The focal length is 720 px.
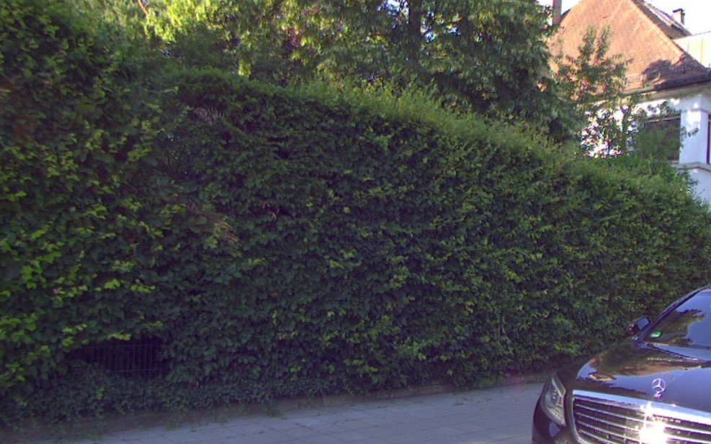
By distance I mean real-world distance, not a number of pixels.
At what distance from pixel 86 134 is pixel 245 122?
1469 millimetres

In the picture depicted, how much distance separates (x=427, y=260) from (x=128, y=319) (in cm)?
321

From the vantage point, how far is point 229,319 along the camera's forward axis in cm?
616

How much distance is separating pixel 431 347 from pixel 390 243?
65.9 inches

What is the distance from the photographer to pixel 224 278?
6017 millimetres

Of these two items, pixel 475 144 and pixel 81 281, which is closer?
pixel 81 281

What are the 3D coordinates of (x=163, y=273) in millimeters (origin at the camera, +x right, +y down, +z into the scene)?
(-1621, 420, 6016)

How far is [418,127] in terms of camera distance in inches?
289

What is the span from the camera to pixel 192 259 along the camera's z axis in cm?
600

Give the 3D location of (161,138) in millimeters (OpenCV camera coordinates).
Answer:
(-1562, -636, 5820)

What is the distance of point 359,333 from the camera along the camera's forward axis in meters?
7.06

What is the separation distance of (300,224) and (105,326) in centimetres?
196

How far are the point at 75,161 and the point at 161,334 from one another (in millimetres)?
1501

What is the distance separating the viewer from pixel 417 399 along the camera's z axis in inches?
294

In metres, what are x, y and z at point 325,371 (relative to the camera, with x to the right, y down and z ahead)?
(-0.29, 1.44, 7.00)

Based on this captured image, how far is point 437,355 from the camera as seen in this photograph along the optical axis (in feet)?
24.9

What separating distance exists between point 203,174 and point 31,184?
1.39 m

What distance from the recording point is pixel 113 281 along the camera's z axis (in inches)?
209

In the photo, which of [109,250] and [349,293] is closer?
[109,250]

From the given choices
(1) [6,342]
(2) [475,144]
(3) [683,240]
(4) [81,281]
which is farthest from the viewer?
(3) [683,240]

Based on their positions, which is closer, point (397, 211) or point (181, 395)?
point (181, 395)

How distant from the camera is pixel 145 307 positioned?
18.5 ft

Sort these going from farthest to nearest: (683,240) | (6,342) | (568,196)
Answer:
(683,240) → (568,196) → (6,342)
